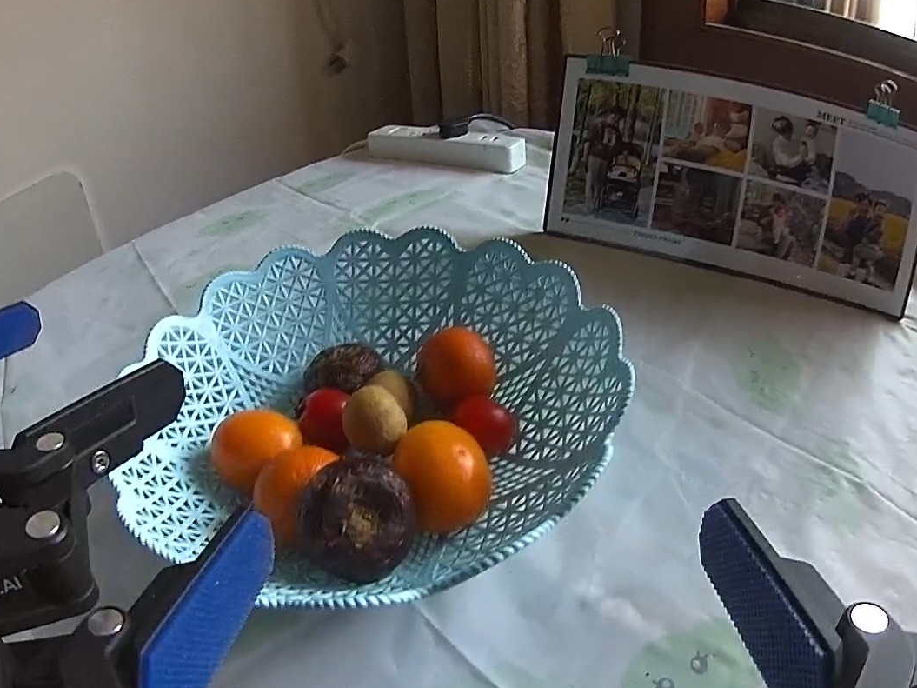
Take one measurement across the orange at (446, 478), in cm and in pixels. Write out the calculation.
Physical span ≈ 4.1 cm
Edges: (422, 423), (467, 525)
Apparent span = sqrt((467 - 422)^2 + (525 - 423)^2) = 111 px
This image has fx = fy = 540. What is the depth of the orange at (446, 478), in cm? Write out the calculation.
Distance from the camera = focal length * physical span / apparent span = 540 * 4.1 / 111 = 19.9 cm
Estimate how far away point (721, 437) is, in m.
0.24
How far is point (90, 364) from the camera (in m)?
0.29
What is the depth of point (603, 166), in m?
0.37
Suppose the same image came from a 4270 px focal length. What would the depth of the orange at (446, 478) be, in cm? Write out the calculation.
Distance from the camera = focal length * physical span / apparent span = 4270 * 4.1 / 111 = 157.7 cm
